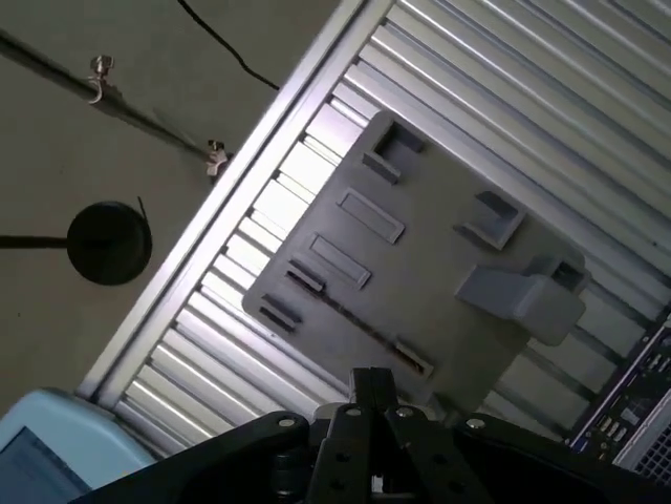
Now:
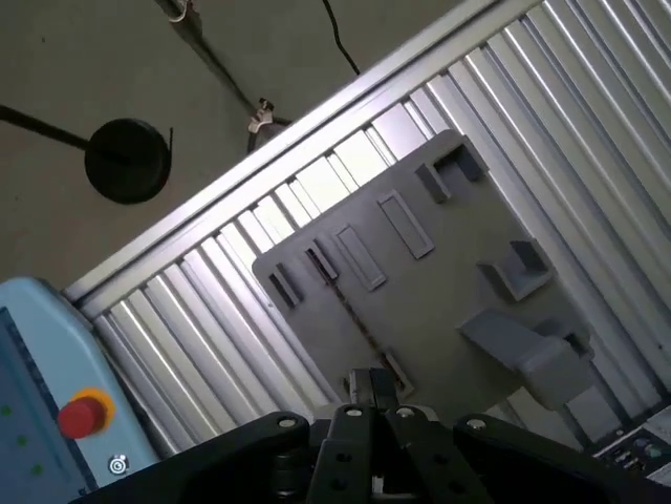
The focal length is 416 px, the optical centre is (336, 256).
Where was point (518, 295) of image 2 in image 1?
[499, 244]
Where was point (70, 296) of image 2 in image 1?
[84, 393]
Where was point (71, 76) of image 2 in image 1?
[30, 182]
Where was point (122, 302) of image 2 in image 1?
[134, 382]
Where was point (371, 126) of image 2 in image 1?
[307, 134]
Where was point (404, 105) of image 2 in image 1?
[330, 104]
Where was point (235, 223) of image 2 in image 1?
[212, 270]
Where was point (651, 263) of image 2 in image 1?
[617, 168]
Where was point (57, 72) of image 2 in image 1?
[16, 184]
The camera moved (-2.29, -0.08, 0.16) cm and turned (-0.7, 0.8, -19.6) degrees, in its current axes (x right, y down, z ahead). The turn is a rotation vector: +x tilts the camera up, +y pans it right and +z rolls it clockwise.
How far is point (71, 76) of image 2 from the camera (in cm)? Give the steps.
Same point in image 1: (30, 182)
Lens distortion: small
With the camera's turn undone = (30, 182) rotated by (0.7, -0.8, 19.6) degrees = (64, 75)
Disparity in x = 64 - 71 = -7 px, too small to triangulate
Depth by eye ~ 116.7 cm
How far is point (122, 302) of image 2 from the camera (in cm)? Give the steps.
Same point in image 1: (134, 382)
Lens distortion: small
With the camera's turn undone = (134, 382) rotated by (0.7, -0.8, 19.6) degrees = (97, 301)
Disparity in x = 97 - 122 = -25 px
Pixels from centre = 97 - 336 = -239 px
Depth = (focal length * move right - pixels from centre * move ahead) / disparity = (416 * (-2.29) - (-239) * 0.16) / (-25) = (-952.64 - (-38.24)) / (-25) = -914.4 / (-25) = 36.6 cm
